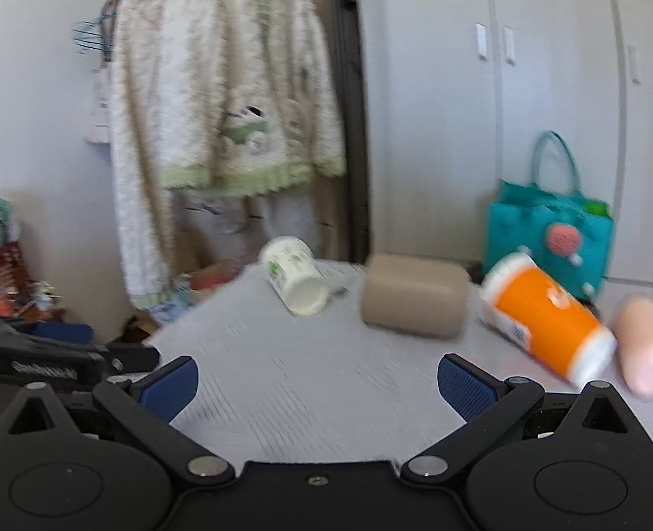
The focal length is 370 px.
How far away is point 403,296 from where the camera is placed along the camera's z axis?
1.168 ft

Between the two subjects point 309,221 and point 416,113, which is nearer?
point 416,113

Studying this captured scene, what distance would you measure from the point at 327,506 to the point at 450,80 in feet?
3.255

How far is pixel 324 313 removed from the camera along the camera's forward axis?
16.89 inches

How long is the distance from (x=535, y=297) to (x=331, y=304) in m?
0.236

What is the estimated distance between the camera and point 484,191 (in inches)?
35.81

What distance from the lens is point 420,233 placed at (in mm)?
1022

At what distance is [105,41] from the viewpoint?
1029 mm

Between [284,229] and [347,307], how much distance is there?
73.7 cm

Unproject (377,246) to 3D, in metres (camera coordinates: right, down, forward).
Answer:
(0.148, -0.056, 1.088)

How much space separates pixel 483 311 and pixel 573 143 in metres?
0.715

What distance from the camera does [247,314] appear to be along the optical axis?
434 millimetres

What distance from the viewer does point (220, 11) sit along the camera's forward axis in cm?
61.6

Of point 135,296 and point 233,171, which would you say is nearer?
point 233,171

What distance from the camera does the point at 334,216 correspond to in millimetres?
1265

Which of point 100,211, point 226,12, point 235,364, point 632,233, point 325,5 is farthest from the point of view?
point 100,211

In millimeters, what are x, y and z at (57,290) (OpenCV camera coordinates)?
(-1033, 88, 1161)

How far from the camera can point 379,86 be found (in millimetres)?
910

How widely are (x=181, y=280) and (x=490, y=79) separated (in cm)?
113.1

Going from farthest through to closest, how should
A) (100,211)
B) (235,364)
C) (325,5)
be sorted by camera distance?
1. (100,211)
2. (325,5)
3. (235,364)

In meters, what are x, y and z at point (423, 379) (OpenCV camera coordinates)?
(0.087, 0.101, 0.315)

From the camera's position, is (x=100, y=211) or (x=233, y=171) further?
(x=100, y=211)

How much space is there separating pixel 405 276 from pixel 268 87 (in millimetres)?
591
